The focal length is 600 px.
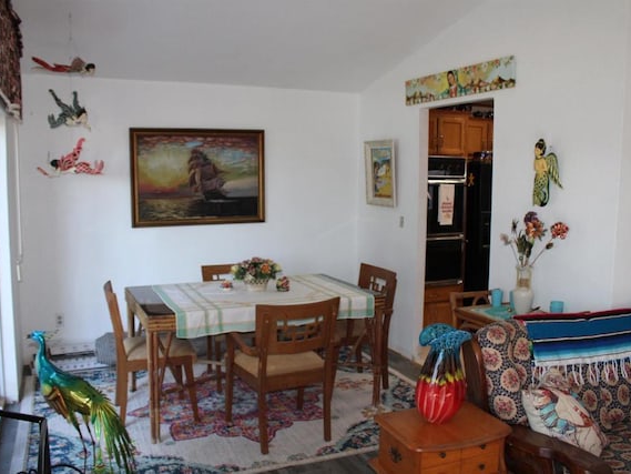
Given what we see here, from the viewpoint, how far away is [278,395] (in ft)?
13.9

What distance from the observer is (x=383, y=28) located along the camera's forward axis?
445 cm

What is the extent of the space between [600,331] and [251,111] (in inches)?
144

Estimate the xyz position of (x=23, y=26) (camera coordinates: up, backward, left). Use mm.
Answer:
(1411, -3970, 1954)

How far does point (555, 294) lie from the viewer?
380 cm

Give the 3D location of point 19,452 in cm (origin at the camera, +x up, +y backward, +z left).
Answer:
(-120, -331, 165)

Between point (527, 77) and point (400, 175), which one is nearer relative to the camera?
point (527, 77)

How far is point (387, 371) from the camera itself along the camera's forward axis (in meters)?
4.37

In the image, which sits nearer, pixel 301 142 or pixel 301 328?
pixel 301 328

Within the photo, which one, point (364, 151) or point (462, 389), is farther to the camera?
point (364, 151)

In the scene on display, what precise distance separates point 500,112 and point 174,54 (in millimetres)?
2487

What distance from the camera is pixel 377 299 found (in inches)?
153

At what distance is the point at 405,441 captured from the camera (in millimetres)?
2263

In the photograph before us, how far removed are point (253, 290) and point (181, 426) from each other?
3.18 feet

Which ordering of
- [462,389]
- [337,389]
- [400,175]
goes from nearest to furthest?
[462,389] < [337,389] < [400,175]

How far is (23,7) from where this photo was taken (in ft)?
12.1

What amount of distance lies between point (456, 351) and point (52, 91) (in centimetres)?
371

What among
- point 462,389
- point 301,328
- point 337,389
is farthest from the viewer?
point 337,389

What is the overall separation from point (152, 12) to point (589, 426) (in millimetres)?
3457

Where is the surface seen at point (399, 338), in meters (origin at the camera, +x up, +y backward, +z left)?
(-0.89, -5.31, -0.75)

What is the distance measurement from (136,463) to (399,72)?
368 centimetres

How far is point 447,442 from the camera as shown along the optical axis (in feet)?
7.39

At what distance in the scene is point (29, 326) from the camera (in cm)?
490
